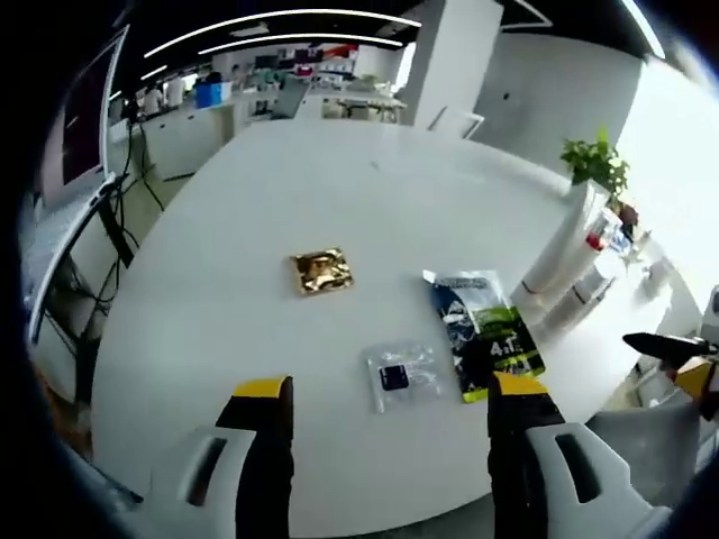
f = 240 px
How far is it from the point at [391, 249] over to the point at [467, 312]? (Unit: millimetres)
Just about 125 millimetres.
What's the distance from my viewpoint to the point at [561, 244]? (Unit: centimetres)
Around 20.2 centimetres.
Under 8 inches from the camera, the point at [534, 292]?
no
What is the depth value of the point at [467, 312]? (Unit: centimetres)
Somewhere near 25.4 centimetres.
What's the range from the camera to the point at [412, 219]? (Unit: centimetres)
Somewhere near 36.9 centimetres.
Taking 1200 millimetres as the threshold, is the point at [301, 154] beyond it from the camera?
no
